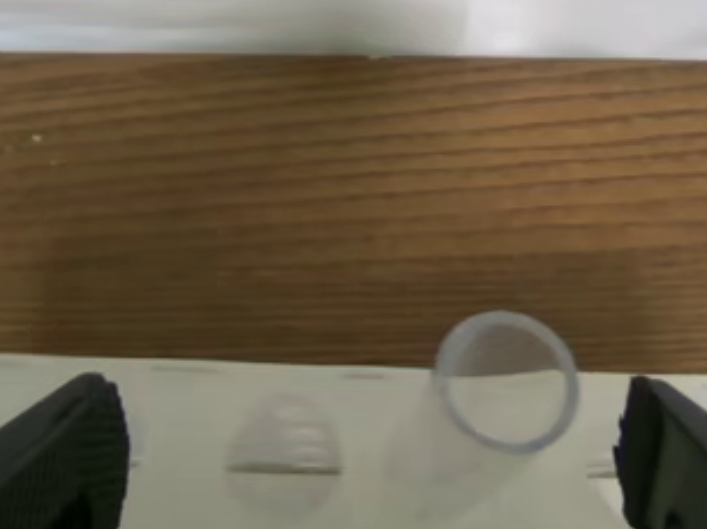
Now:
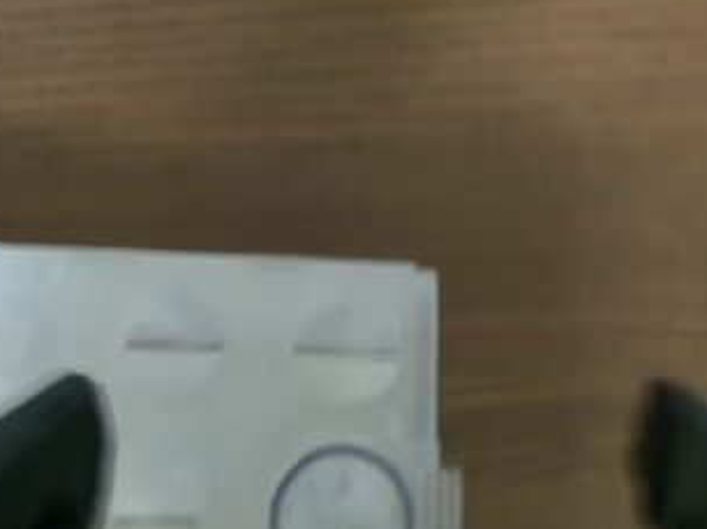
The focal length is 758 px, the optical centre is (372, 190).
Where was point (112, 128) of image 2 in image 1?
[382, 239]
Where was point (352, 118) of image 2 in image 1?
[619, 229]
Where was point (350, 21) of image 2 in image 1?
[600, 132]
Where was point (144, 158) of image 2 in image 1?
[418, 269]
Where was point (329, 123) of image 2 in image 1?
[597, 234]
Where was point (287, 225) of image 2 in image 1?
[573, 338]
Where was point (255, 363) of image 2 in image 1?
out of view
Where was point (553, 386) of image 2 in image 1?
out of view
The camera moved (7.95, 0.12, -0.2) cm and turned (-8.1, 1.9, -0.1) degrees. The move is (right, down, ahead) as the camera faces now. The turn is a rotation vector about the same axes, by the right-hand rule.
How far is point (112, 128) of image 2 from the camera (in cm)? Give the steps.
Match in image 1: (382, 239)
Lens distortion: small
Corrected for the turn = (382, 239) rotated by (8.1, -1.9, 0.1) degrees = (357, 132)
Shift in x = 357 - 112 = 245 px
Pixels from centre = 357 - 372 = -15 px
Depth = (focal length * move right - pixels from centre * move ahead) / shift = (758 * 7.95 - (-15) * (-0.2)) / 245 = (6026.1 - 3) / 245 = 6023.1 / 245 = 24.6 cm
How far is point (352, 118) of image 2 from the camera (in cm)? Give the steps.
Match in image 1: (619, 229)
Lens distortion: small
Corrected for the turn = (619, 229) rotated by (8.1, -1.9, 0.1) degrees = (592, 122)
Shift in x = 592 - 352 = 240 px
Pixels from centre = 592 - 372 = 220 px
Depth = (focal length * move right - pixels from centre * move ahead) / shift = (758 * 7.95 - 220 * (-0.2)) / 240 = (6026.1 - (-44)) / 240 = 6070.1 / 240 = 25.3 cm
